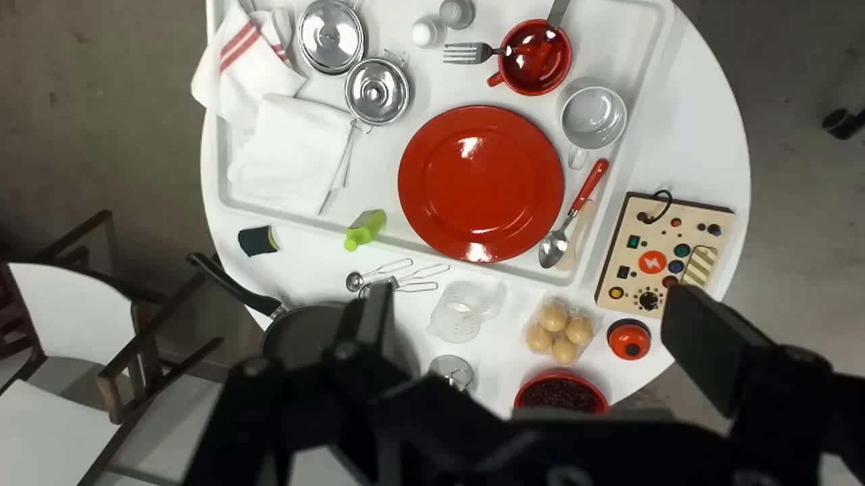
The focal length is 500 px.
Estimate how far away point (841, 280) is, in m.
1.442
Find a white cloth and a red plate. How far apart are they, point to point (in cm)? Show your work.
White cloth: at (284, 169), depth ≈ 80.4 cm
Red plate: at (482, 183), depth ≈ 77.5 cm
Gap across the image ≈ 31.9 cm
Depth gap = 80.4 - 77.5 = 2.9 cm
Distance = √(gap across the image² + depth gap²) = √(31.9² + 2.9²) = 32.0 cm
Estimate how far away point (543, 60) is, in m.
0.656
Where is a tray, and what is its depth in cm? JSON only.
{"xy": [620, 29], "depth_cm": 64.6}
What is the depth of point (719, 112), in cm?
67.0
